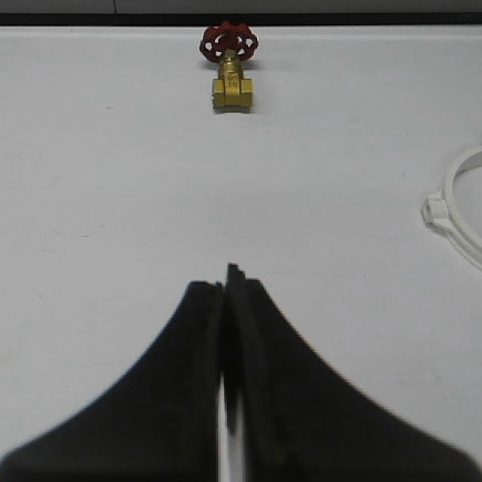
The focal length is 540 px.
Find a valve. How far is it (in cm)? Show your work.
Position in the image: (227, 44)
Opposite edges: (228, 22), (228, 108)
Apparent size = 108 - 22 = 86 px
Real size ≈ 7.5 cm
Distance = focal length * real size / apparent size = 540 * 7.5 / 86 = 47.1 cm
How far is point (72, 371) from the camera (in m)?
0.325
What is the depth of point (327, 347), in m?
0.338
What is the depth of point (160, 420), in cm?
6.7
